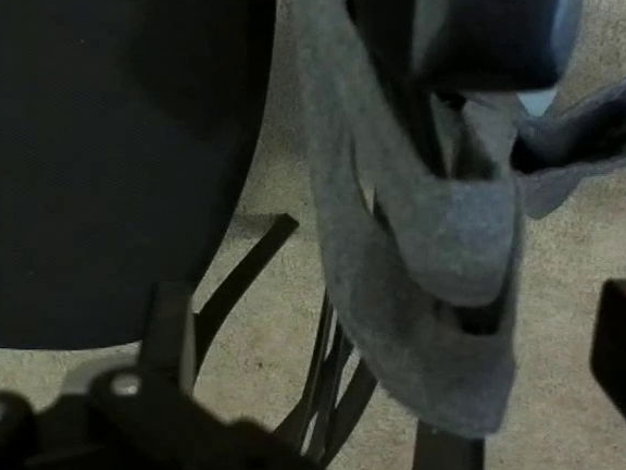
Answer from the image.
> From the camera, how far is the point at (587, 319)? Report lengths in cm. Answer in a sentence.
From where the picture was taken, the point at (587, 319) is about 109.8 cm away.
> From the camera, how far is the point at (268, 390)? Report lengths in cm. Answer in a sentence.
From where the picture was taken, the point at (268, 390) is about 120.6 cm away.
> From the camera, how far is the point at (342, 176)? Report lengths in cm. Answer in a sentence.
From where the picture was taken, the point at (342, 176) is about 19.9 cm away.
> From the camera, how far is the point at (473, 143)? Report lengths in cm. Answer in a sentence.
From where the picture was taken, the point at (473, 143) is about 14.5 cm away.
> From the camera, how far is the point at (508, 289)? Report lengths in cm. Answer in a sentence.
From where the picture was taken, the point at (508, 289) is about 16.1 cm away.
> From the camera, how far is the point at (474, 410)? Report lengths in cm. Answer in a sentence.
From where the picture was taken, the point at (474, 410) is about 16.3 cm away.
